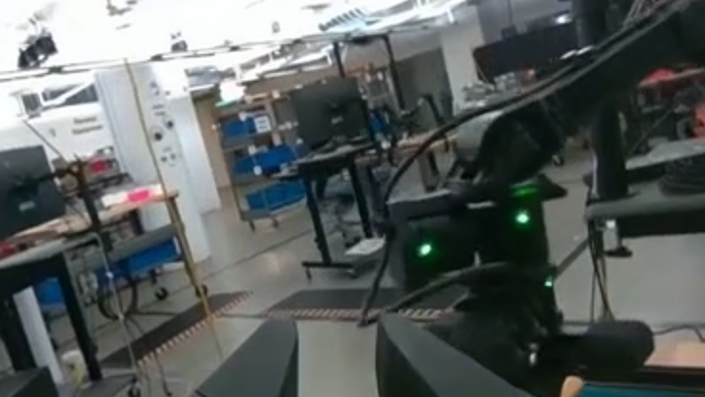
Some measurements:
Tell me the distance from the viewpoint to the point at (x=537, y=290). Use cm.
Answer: Approximately 51.3 cm.
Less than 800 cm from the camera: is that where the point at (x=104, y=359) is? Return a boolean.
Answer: True
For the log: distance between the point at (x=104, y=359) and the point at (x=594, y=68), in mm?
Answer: Approximately 3914 mm.
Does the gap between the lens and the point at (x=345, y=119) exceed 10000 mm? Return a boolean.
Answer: False
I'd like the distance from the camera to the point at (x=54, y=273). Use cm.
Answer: Approximately 316.0 cm.
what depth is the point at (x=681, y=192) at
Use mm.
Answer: Approximately 1082 mm.
